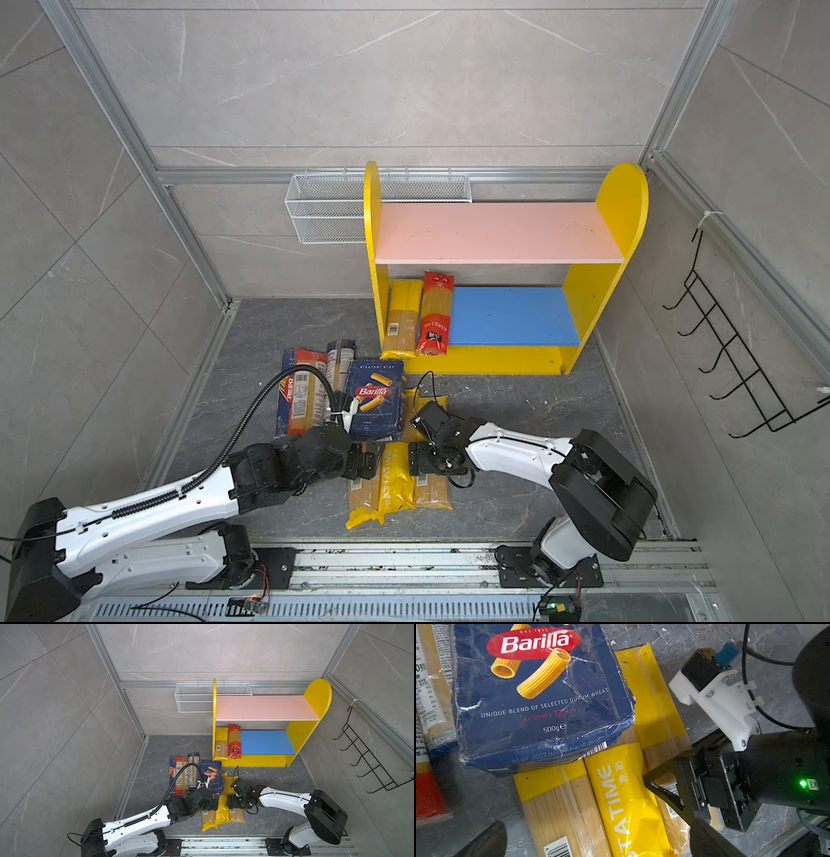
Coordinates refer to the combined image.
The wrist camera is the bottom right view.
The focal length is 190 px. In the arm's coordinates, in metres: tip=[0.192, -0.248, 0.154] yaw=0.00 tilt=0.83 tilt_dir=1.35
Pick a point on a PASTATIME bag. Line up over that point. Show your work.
PASTATIME bag: at (621, 814)
Where the gripper would land: (570, 816)
Offset right in the image ≈ 0.052 m
Offset up in the image ≈ 0.001 m
Image right, in the arm's axes = (cos(yaw), sin(yaw)) = (cos(0.00), sin(0.00)) = (1.000, 0.000)
Image up, in the arm's axes = (-sin(yaw), cos(yaw)) = (0.000, 1.000)
Move = offset right * image right + offset up * image up = 0.052 * (1.000, 0.000) + 0.001 * (0.000, 1.000) = (0.052, 0.001) m
Goal = tip + move = (0.192, -0.248) + (0.052, 0.001) = (0.244, -0.247) m
Length of the move = sqrt(0.052^2 + 0.001^2) = 0.052 m
Lined up to begin with (within 0.02 m)? 0.052 >= 0.02, so no
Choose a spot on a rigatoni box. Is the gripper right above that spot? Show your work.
Rigatoni box: at (534, 663)
Where the gripper would land: (570, 816)
Offset right in the image ≈ -0.047 m
Offset up in the image ≈ 0.128 m
Image right, in the arm's axes = (cos(yaw), sin(yaw)) = (cos(0.00), sin(0.00)) = (1.000, 0.000)
Image up, in the arm's axes = (-sin(yaw), cos(yaw)) = (0.000, 1.000)
Move = offset right * image right + offset up * image up = -0.047 * (1.000, 0.000) + 0.128 * (0.000, 1.000) = (-0.047, 0.128) m
Goal = tip + move = (0.192, -0.248) + (-0.047, 0.128) = (0.145, -0.120) m
Length of the move = sqrt((-0.047)^2 + 0.128^2) = 0.136 m
Lined up (within 0.02 m)? 0.136 >= 0.02, so no
